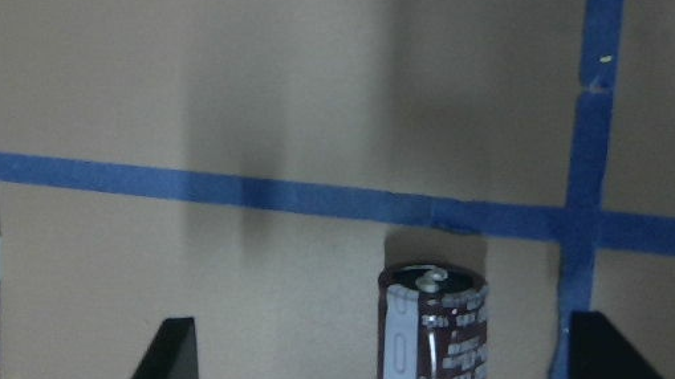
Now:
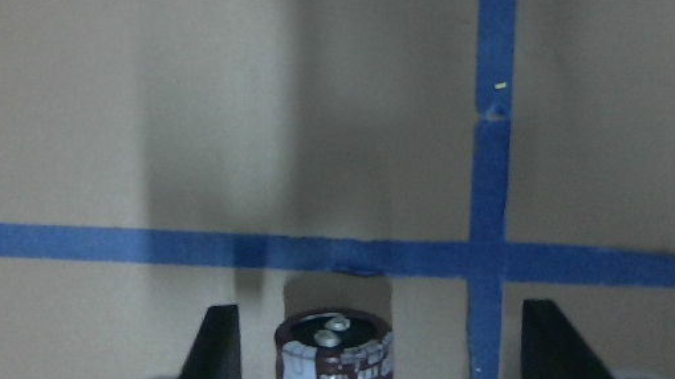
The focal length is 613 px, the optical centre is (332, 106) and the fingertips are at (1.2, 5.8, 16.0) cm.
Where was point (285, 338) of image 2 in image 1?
[388, 282]
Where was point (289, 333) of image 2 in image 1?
[392, 278]
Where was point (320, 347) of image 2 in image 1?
[421, 292]
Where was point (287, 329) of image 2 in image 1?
[389, 275]
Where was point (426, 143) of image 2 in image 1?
[527, 112]
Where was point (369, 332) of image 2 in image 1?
[466, 283]
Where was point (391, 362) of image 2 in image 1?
[486, 312]
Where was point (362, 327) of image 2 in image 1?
[459, 279]
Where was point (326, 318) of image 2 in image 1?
[425, 270]
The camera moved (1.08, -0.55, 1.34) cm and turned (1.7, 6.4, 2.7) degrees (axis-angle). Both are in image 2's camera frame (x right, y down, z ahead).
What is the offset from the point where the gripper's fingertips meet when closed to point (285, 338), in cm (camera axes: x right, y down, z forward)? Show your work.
Match in image 1: (388, 282)
Lens distortion: small
Without the rotation = (388, 282) rotated by (-1.7, -6.4, -2.7) degrees = (328, 300)
Shift in x = 328 − 285 = 43 px
Pixels from centre = 328 − 332 = -4 px
Depth = (focal length × move right − pixels from centre × move ahead) ÷ shift = (613 × 1.08 − (-4) × 1.34) ÷ 43 = (662.04 − (-5.36)) ÷ 43 = 667.4 ÷ 43 = 15.5 cm
Right of the camera = (x − centre x) × depth ÷ focal length = (285 − 332) × 15.5 ÷ 613 = -1.2 cm
Down from the camera = (y − centre y) × depth ÷ focal length = (338 − 106) × 15.5 ÷ 613 = 5.9 cm
From the fingertips = (right, down, depth) − fingertips = (-1.2, 5.9, 15.5) − (1.2, 5.8, 16.0) = (-2.4, 0.1, -0.5) cm
Between the fingers? maybe
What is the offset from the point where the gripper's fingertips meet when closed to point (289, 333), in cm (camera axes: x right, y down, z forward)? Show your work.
Match in image 1: (392, 278)
Lens distortion: small
Without the rotation = (392, 278) rotated by (-1.7, -6.4, -2.7) degrees = (332, 295)
Shift in x = 332 − 289 = 43 px
Pixels from centre = 332 − 332 = 0 px
Depth = (focal length × move right − pixels from centre × move ahead) ÷ shift = (613 × 1.08 − 0 × 1.34) ÷ 43 = (662.04 − 0) ÷ 43 = 662.04 ÷ 43 = 15.4 cm
Right of the camera = (x − centre x) × depth ÷ focal length = (289 − 332) × 15.4 ÷ 613 = -1.1 cm
Down from the camera = (y − centre y) × depth ÷ focal length = (333 − 106) × 15.4 ÷ 613 = 5.7 cm
From the fingertips = (right, down, depth) − fingertips = (-1.1, 5.7, 15.4) − (1.2, 5.8, 16.0) = (-2.3, -0.1, -0.6) cm
Between the fingers? maybe
